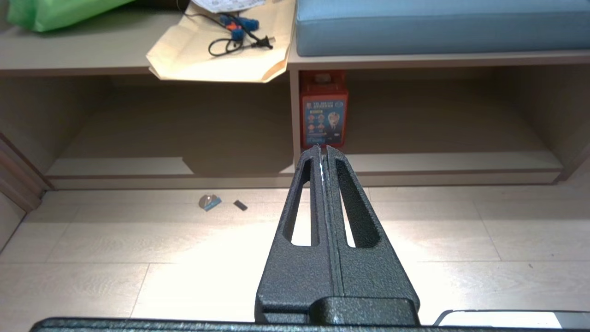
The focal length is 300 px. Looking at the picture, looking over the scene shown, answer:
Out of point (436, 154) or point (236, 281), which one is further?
point (436, 154)

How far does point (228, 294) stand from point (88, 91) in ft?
2.988

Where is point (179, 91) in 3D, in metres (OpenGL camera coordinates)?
(-0.466, 0.304, -1.185)

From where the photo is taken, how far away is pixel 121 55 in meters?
0.687

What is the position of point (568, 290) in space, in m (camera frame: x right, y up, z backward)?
(0.651, -0.294, -0.718)

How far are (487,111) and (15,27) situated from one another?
1.459 m

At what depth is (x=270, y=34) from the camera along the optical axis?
719 millimetres

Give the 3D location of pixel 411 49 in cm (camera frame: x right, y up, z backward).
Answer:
(24.6, 25.5, -64.3)

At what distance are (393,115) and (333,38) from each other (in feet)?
1.677

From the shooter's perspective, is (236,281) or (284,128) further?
(284,128)

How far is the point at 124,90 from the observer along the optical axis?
3.938 feet

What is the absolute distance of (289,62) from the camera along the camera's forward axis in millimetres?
644

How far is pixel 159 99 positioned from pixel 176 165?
0.374 metres

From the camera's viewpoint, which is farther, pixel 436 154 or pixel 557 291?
pixel 436 154

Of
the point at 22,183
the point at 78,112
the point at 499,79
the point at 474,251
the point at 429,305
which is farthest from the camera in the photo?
the point at 499,79

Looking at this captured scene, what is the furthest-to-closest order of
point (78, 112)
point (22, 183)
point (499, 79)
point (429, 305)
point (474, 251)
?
point (499, 79) > point (78, 112) > point (22, 183) > point (474, 251) > point (429, 305)

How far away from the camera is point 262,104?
111.2 centimetres

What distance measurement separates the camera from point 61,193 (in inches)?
37.49

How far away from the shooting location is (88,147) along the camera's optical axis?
98.7cm

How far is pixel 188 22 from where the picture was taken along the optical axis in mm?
766

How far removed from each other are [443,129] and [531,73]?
1.128 feet

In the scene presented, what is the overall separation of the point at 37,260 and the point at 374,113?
43.60 inches

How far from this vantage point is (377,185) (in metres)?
0.933
